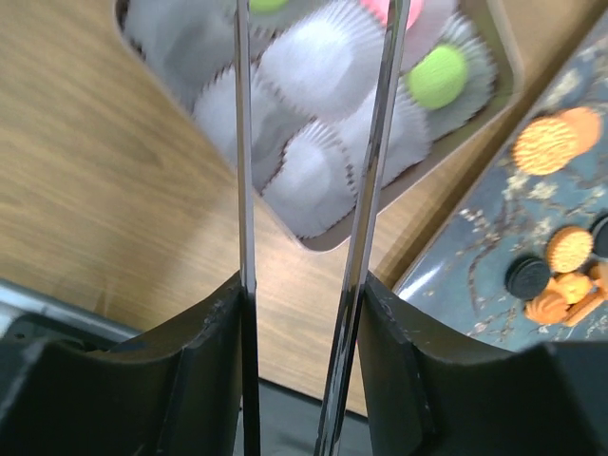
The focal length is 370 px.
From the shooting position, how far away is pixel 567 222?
36.5 cm

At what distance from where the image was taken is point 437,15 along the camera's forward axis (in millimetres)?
245

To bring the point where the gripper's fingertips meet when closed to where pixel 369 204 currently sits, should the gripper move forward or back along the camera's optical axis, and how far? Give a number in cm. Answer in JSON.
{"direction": "back", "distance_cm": 2.8}

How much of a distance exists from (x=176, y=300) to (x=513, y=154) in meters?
0.30

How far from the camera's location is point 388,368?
8.6cm

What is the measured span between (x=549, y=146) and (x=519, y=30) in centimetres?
9.5

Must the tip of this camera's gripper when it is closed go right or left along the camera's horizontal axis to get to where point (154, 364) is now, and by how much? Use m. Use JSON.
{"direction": "left", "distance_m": 0.021}

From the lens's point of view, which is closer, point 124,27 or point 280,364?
point 124,27

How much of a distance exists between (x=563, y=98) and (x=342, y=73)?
0.699ft

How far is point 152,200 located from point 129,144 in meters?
0.04

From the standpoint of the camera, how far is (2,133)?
22.2cm

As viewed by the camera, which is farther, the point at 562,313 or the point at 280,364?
the point at 562,313

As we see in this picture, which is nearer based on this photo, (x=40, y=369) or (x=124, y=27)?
(x=40, y=369)

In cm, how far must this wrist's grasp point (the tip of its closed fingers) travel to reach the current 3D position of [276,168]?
10.8

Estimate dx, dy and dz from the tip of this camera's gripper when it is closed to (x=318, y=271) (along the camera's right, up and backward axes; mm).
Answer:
(12, -17, -167)

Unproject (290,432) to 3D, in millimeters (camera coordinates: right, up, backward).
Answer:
(-17, -203, -371)

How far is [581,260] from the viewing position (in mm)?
374

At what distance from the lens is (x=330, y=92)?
9.47 inches

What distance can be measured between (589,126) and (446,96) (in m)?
0.14

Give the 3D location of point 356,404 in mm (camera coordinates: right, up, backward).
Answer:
(52, -181, -386)

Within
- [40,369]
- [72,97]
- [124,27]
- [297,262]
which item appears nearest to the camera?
[40,369]

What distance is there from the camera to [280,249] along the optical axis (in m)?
0.30

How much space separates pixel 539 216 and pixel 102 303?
1.278 ft

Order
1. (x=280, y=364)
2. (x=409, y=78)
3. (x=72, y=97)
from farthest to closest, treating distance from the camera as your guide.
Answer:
(x=280, y=364), (x=409, y=78), (x=72, y=97)

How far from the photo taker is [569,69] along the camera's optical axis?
12.12 inches

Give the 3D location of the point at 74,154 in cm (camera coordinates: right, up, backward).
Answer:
(-14.9, 4.9, -23.6)

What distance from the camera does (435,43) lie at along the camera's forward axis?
245mm
